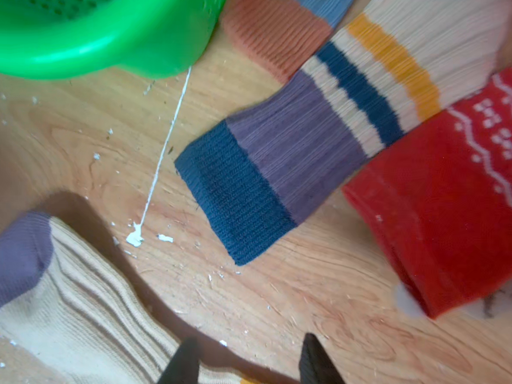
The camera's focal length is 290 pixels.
How far to the side of the end effector does the striped sock at (410, 57) lie, in m?
0.085 m right.
What distance along the pointing axis separates the jaws from the striped sock at (410, 57), in m?
Approx. 0.108 m.
